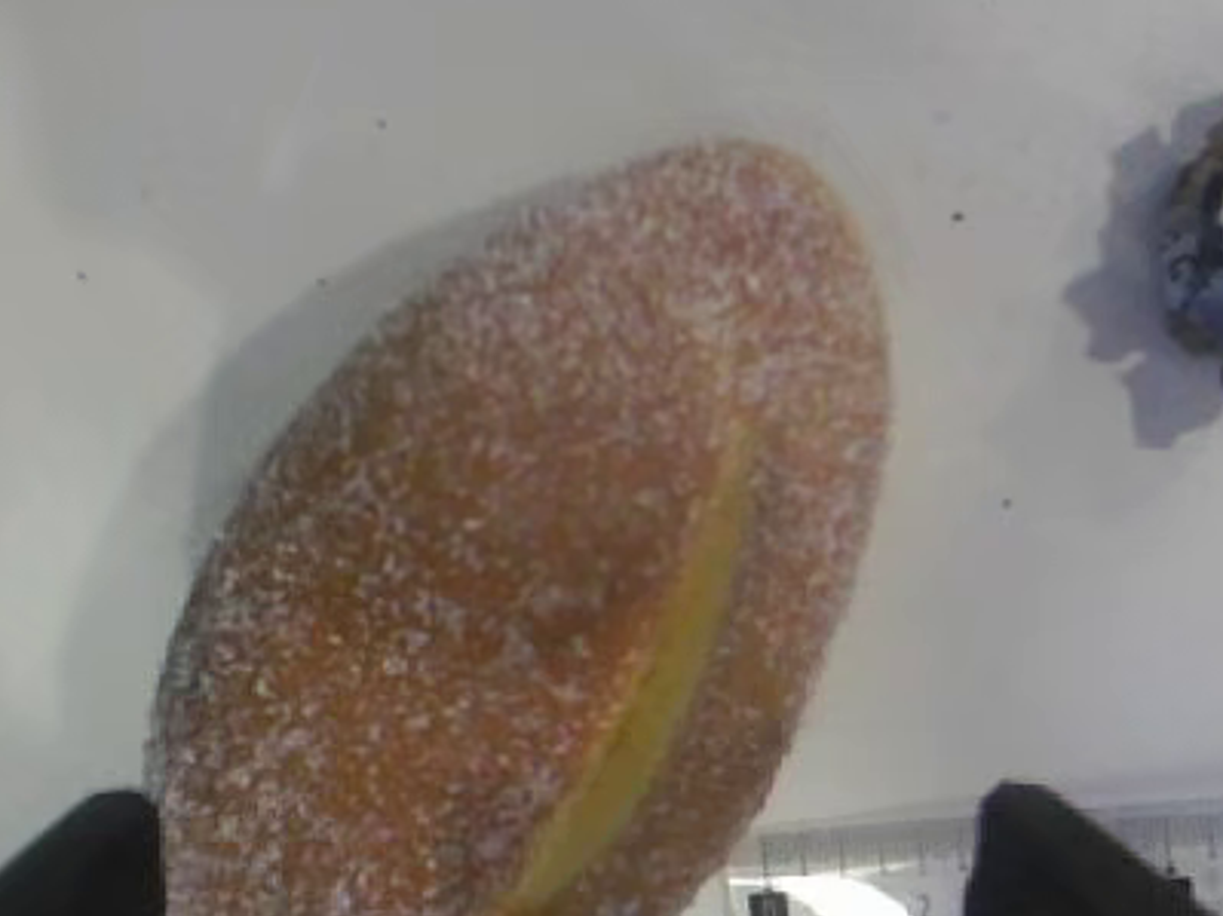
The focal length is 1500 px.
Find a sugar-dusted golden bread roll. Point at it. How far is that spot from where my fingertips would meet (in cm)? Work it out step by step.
Where the fingertips would meet: at (563, 894), depth ≈ 12.0 cm
Sugar-dusted golden bread roll: at (510, 623), depth ≈ 13.6 cm
Forward = object depth − fingertip depth = 13.6 − 12.0 = 1.6 cm
Right of the fingertips ≈ -0.5 cm
Down from the fingertips ≈ -2.0 cm
Total distance = √(forward² + right² + down²) = √(1.6² + (-0.5)² + (-2.0)²) = 2.6 cm
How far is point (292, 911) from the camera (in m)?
0.15
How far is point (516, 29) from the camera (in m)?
0.19
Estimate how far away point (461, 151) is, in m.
0.20
